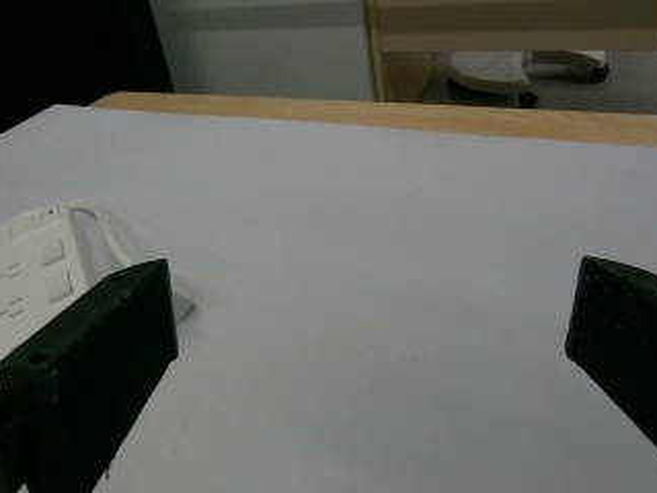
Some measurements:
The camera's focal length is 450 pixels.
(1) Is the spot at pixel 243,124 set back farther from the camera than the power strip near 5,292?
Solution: yes
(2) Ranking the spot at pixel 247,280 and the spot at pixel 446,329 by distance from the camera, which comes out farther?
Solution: spot at pixel 247,280
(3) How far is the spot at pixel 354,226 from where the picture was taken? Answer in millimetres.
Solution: 318
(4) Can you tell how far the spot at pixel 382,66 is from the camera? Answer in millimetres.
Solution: 1499
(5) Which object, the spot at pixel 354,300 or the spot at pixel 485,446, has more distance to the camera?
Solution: spot at pixel 354,300
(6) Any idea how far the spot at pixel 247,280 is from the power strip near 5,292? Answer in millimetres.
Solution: 155
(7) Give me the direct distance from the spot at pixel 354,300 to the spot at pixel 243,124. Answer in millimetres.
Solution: 293
